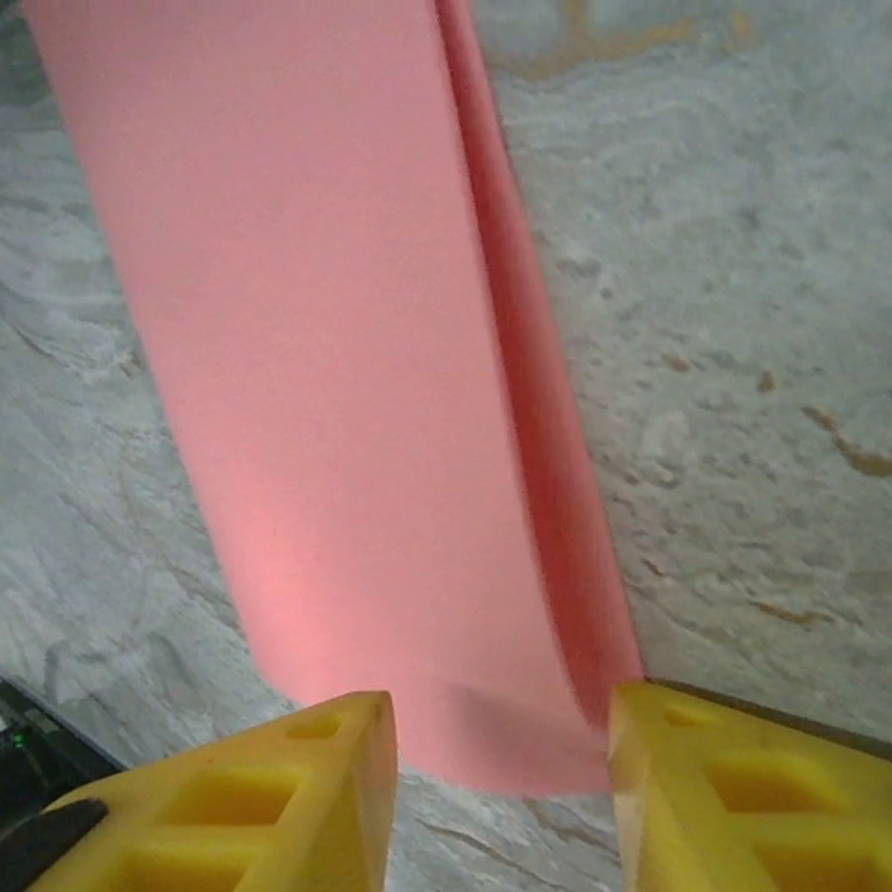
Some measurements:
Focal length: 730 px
Which way should the end effector shift to line up with the paper at <363, 372>, left or right?
Answer: left
How much should the hand move up or down, in its own frame, to line up with the paper at <363, 372>?
Answer: up 3.5cm
I need the approach-axis distance from the fingertips to the paper at <363, 372>.
Answer: 3.4cm
